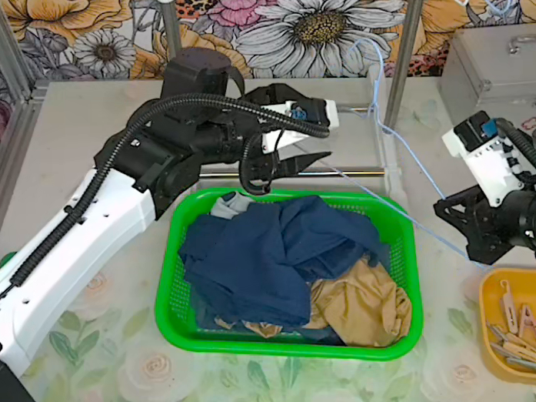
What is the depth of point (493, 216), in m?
0.597
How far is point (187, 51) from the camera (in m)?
0.598
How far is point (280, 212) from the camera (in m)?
0.869
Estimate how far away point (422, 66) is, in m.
1.258
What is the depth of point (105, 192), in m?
0.520
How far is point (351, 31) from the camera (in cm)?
118.1
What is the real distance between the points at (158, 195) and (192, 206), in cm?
39.2
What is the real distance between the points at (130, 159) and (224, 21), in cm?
66.2
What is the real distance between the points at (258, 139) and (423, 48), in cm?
67.9
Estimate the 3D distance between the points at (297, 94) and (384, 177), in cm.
40.3
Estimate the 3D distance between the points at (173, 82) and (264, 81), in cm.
71.5
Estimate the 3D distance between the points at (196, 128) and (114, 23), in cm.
66.4
